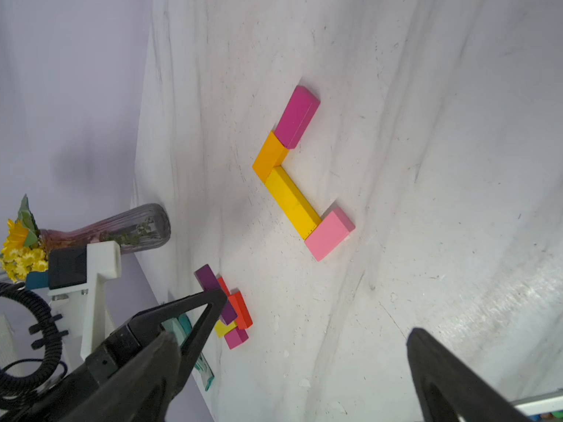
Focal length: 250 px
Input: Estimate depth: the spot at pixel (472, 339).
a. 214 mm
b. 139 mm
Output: a
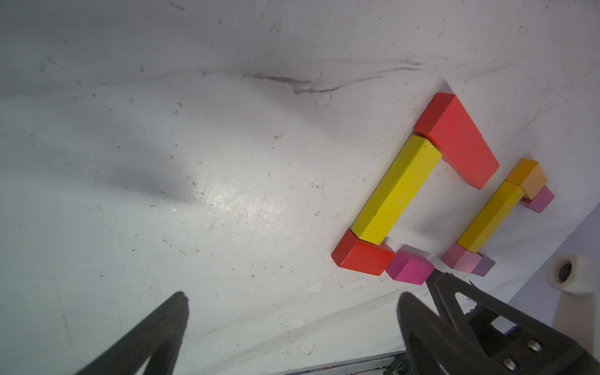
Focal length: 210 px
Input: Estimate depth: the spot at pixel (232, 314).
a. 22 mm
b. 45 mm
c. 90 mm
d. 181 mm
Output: d
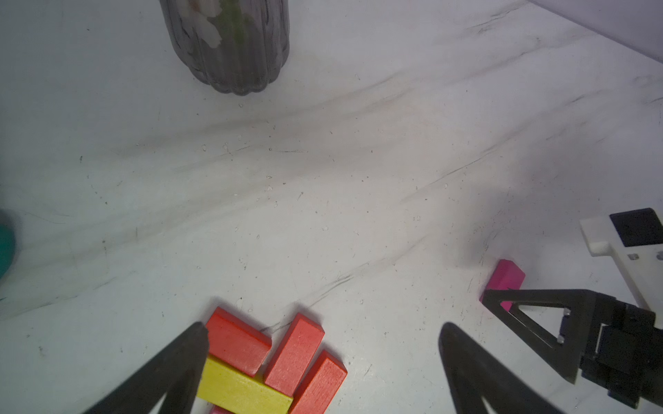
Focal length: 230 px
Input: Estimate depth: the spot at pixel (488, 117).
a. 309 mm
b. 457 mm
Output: a
